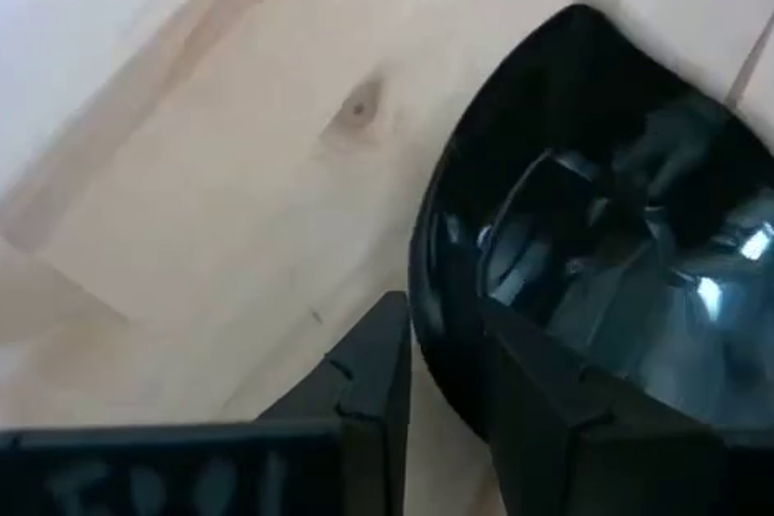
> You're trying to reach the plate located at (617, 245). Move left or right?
right
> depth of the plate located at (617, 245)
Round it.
approx. 5 inches
